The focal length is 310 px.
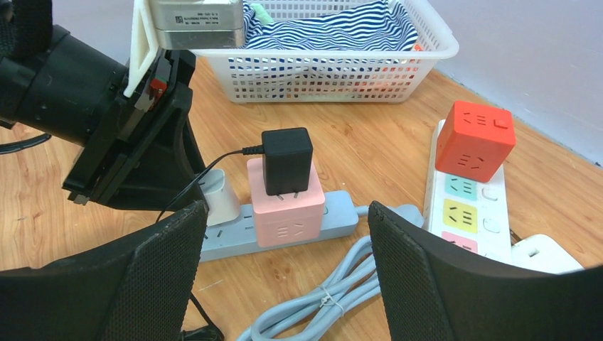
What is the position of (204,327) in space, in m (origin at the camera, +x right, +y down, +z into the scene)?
(-0.078, 0.132, 0.252)

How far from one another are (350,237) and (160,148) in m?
0.213

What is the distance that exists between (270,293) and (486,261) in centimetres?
23.5

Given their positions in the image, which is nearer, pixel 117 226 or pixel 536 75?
pixel 117 226

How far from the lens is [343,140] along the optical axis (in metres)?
0.420

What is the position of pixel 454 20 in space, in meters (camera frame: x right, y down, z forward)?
(0.267, -0.253, 0.518)

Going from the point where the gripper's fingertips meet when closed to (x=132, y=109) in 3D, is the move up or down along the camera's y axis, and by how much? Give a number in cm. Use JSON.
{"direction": "up", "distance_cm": 5.1}

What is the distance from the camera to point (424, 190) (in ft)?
1.210

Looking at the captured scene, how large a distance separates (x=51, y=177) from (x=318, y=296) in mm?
338

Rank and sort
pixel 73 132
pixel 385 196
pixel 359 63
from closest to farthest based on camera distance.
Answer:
1. pixel 73 132
2. pixel 385 196
3. pixel 359 63

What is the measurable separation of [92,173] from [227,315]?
0.541ft

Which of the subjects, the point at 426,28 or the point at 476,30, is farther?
the point at 476,30

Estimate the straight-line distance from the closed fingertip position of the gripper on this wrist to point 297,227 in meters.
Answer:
0.122

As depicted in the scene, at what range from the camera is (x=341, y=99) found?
458 millimetres

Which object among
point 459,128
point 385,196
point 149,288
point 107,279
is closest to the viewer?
point 107,279

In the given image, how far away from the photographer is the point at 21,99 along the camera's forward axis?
5.93 inches

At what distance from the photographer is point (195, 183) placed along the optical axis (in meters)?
0.228

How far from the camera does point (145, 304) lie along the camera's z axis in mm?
90

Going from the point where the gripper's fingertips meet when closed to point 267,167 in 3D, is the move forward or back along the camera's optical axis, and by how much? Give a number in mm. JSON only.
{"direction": "forward", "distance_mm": 73}

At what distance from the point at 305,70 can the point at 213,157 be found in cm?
16.2

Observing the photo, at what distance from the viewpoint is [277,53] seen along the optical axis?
1.173 ft

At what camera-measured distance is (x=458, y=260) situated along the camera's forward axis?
0.254 feet

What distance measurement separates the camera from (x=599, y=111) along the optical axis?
0.410 meters

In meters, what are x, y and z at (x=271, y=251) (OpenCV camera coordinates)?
(-0.028, 0.084, 0.309)

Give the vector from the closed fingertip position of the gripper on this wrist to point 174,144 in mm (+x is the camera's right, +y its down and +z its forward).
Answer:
(-70, -34, 37)

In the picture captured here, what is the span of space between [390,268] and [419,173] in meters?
0.300
